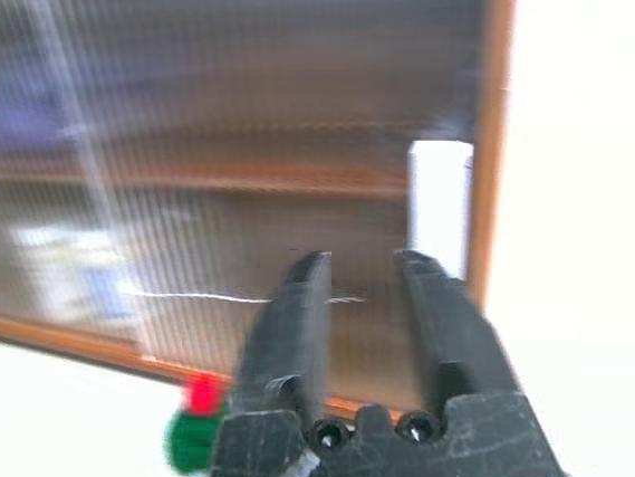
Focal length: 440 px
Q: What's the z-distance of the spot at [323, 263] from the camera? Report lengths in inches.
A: 4.5 inches
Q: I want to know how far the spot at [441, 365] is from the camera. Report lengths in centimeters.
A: 7.2 centimeters
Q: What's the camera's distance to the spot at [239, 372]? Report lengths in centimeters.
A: 7.8 centimeters
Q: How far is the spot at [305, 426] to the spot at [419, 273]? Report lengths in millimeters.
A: 40 millimeters
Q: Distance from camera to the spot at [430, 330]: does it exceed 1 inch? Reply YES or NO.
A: YES
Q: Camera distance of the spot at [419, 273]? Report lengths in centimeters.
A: 9.4 centimeters
